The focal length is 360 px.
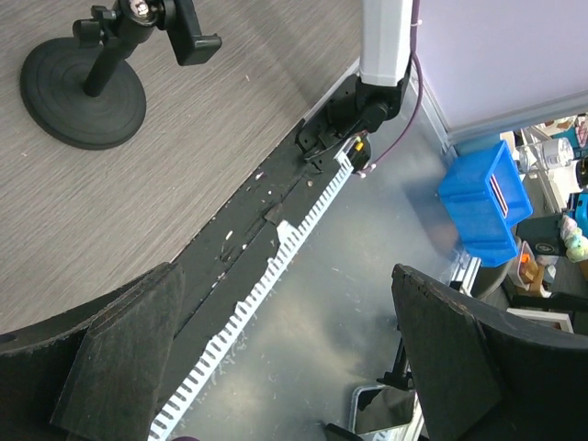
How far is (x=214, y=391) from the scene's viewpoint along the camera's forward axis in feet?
1.417

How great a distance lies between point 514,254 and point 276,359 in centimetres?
58.4

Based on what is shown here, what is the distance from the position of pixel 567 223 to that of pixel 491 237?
276.3 centimetres

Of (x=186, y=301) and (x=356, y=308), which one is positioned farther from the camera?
(x=356, y=308)

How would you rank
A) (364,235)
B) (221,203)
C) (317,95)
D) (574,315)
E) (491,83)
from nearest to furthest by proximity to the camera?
(221,203), (317,95), (364,235), (491,83), (574,315)

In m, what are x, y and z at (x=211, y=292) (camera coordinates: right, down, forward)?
(-0.101, 0.085, 0.440)

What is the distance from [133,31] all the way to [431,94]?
70.9 centimetres

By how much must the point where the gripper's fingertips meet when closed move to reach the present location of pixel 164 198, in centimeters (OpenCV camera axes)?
(-14.6, -4.5, 26.4)

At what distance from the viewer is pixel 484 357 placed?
7.9cm

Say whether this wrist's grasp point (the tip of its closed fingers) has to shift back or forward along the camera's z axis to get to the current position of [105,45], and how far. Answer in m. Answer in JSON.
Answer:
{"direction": "forward", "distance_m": 0.106}

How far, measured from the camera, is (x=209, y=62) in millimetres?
462

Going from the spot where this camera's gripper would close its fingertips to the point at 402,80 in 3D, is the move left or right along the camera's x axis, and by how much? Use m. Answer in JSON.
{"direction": "right", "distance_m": 0.139}

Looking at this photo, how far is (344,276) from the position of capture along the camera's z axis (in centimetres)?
58.9

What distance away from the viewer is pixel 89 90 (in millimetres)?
343

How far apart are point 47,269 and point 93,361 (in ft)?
1.044

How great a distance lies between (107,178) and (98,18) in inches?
7.14

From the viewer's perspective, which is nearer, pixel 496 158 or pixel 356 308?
pixel 356 308

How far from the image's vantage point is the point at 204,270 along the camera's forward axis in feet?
1.436

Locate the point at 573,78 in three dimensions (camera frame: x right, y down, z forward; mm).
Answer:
(506, -261, 647)

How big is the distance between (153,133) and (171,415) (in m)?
0.318

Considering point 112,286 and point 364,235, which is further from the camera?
point 364,235

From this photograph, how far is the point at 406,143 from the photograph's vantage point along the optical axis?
734 millimetres

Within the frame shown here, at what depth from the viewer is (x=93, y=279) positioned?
361mm

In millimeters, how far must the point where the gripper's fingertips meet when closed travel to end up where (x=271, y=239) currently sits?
354

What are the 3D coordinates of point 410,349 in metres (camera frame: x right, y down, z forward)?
(0.041, 0.045, 0.128)

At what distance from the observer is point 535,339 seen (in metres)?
0.068

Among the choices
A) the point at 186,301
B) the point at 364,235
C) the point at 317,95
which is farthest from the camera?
the point at 364,235
